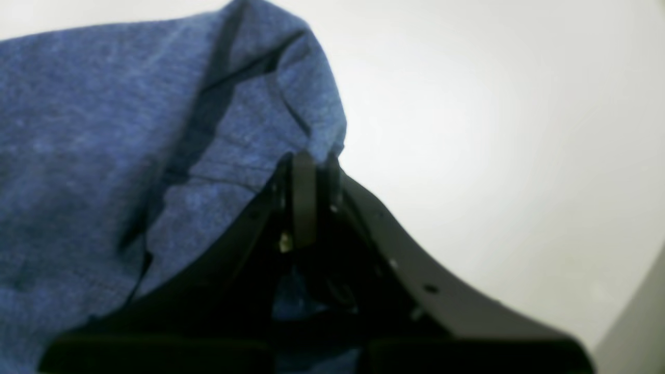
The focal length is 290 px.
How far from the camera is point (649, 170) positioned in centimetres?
13.9

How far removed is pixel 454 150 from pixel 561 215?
0.065m

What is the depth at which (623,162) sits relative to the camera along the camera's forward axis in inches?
5.37

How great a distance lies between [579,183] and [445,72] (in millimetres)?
86

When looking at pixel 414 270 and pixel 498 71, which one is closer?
pixel 414 270

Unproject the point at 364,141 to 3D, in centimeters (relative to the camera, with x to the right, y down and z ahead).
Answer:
(1.4, -1.9, 12.0)

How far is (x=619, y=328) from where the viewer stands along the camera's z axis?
15.0 centimetres

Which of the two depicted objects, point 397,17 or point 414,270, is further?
point 397,17

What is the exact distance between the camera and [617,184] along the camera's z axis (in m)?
0.138

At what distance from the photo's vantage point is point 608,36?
127mm

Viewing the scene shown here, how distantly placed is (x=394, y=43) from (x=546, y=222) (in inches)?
4.33

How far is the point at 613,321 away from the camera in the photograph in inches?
5.88

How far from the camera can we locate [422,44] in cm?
11.8

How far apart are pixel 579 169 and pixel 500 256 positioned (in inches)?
2.21

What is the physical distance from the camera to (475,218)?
13.2cm

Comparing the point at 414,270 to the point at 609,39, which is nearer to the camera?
the point at 414,270

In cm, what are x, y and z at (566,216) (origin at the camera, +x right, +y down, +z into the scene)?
(11.4, 1.4, 13.7)
